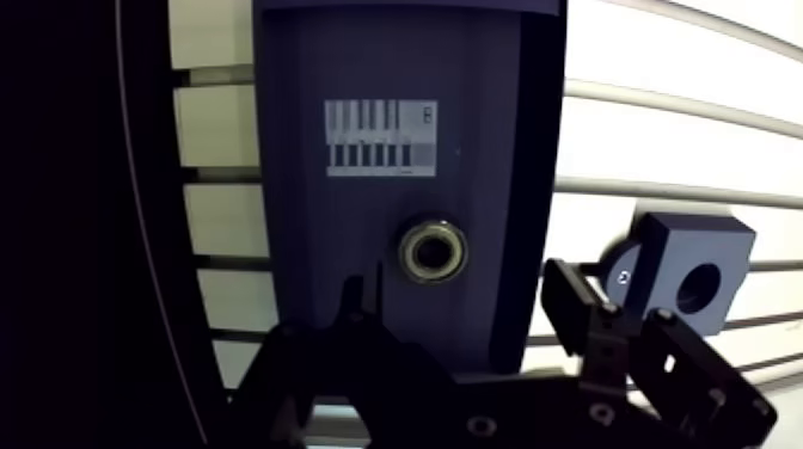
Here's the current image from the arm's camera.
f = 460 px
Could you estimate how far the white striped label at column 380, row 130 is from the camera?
0.202m.
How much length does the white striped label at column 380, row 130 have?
0.050m.
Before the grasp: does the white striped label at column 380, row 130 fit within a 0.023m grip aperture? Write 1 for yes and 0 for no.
0
